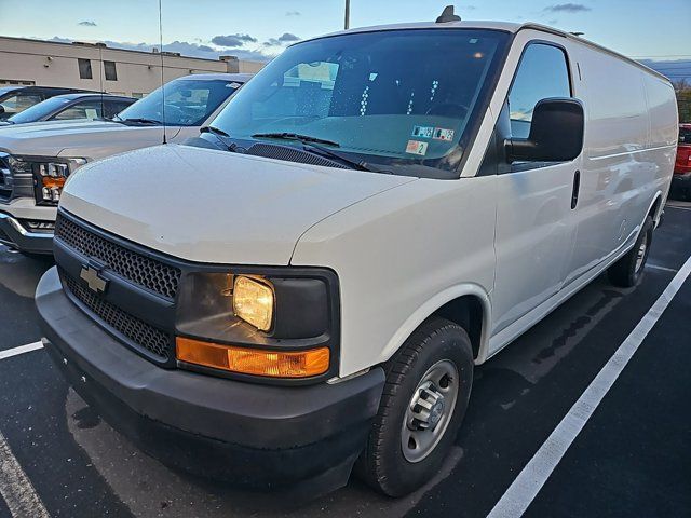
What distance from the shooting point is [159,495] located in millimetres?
2268

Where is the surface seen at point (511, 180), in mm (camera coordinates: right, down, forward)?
(813, -384, 2490)

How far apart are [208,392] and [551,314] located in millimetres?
3671

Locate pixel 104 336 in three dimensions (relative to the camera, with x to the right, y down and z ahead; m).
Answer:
(-1.00, 0.32, 2.10)

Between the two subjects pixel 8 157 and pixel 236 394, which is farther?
pixel 8 157

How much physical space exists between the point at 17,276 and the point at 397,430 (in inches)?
172

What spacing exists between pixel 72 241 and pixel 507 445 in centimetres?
243

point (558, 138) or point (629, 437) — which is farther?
point (629, 437)

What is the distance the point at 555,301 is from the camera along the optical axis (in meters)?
3.43

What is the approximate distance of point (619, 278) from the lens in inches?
211

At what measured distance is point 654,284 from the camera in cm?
566

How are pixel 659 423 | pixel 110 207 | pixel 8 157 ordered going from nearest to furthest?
pixel 110 207, pixel 659 423, pixel 8 157

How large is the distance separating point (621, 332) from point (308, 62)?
335 cm

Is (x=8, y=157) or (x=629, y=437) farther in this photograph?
(x=8, y=157)

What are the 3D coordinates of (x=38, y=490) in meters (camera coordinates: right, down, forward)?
(-1.37, 1.04, 2.27)

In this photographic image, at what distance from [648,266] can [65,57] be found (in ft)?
160

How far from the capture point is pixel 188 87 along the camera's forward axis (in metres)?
5.79

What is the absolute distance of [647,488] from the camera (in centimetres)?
247

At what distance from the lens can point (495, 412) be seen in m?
3.03

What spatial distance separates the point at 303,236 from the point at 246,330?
0.37 meters

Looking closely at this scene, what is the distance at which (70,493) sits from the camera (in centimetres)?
226

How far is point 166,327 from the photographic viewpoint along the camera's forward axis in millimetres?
1770

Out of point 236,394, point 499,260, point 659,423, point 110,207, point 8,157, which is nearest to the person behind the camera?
point 236,394
